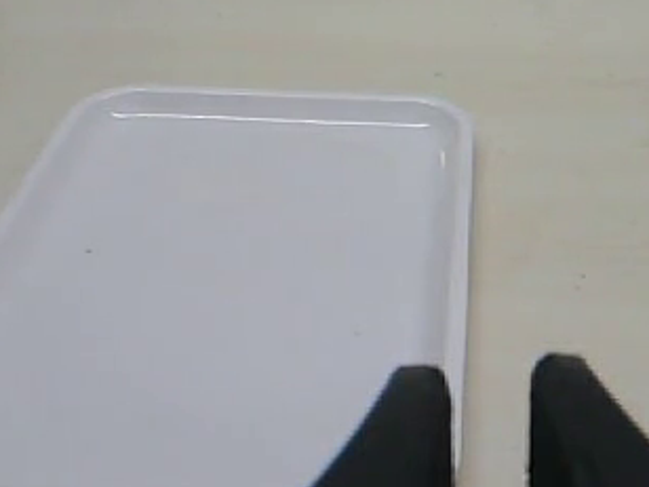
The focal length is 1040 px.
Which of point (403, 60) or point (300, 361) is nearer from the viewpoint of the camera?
point (300, 361)

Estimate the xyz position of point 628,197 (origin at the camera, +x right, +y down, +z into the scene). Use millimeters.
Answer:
(139, -21, 464)

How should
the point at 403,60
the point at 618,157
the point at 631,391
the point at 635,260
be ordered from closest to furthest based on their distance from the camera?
1. the point at 631,391
2. the point at 635,260
3. the point at 618,157
4. the point at 403,60

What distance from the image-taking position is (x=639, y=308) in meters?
0.405

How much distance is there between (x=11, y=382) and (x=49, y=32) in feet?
0.960

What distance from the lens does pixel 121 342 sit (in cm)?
41.0

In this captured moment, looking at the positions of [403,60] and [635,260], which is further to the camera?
[403,60]

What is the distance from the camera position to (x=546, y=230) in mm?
447

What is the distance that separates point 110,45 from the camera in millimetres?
612

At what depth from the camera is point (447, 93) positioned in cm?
54.9

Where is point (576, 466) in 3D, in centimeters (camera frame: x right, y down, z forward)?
(2.2, 1.9, 8.9)

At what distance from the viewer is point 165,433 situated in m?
0.373

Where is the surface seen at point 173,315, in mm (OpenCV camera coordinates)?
(-58, 28, 420)

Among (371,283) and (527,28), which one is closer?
(371,283)

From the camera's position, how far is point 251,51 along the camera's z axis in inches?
23.52

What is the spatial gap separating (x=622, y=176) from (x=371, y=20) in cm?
21.1

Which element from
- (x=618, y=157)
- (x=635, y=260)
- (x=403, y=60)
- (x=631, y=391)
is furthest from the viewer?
(x=403, y=60)

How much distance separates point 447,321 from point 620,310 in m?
0.070

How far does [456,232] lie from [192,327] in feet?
0.379

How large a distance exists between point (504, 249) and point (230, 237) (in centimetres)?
11.9

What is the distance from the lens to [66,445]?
372 mm

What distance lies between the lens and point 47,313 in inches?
16.72

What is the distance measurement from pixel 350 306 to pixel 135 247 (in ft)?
0.327
